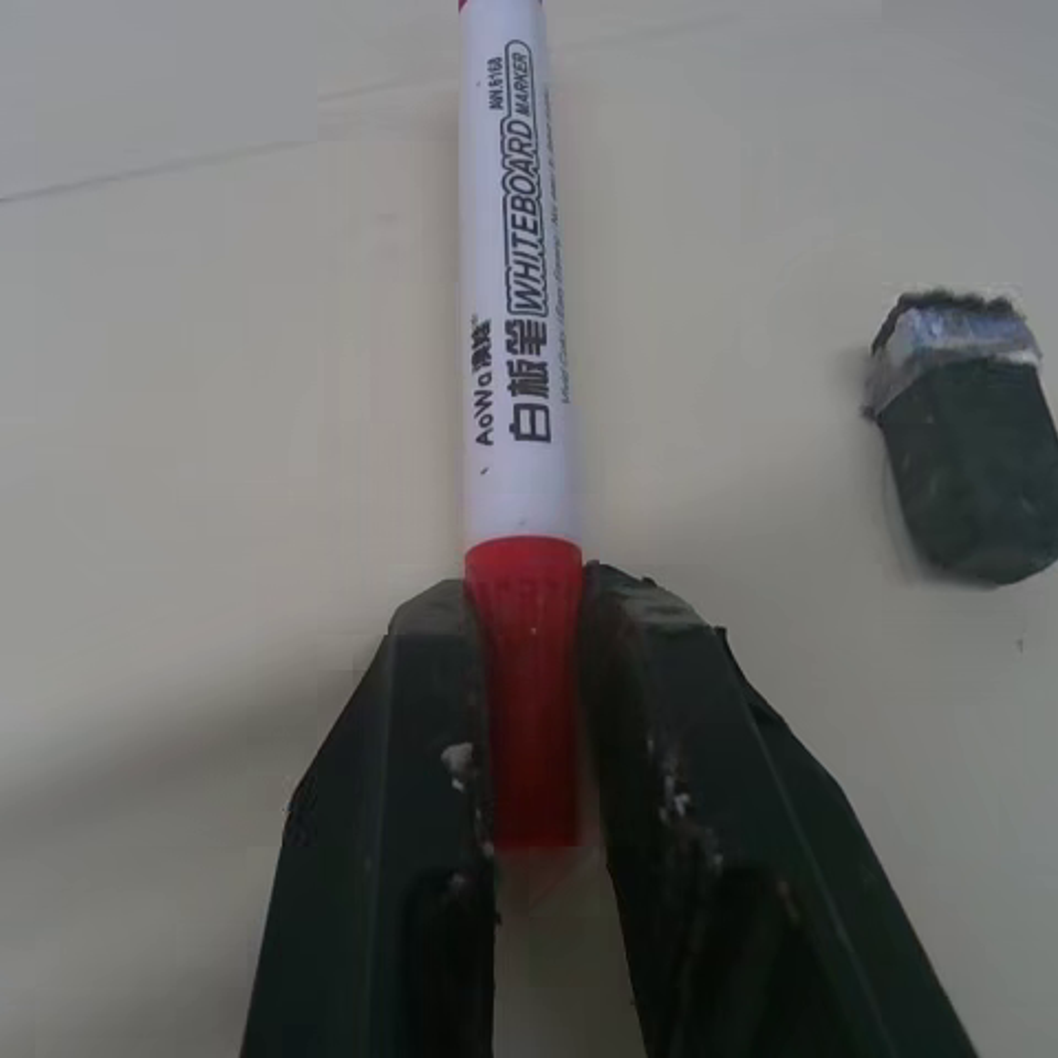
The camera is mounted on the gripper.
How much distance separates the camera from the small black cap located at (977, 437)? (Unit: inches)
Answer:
4.2 in
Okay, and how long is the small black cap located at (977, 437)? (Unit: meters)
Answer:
0.039 m
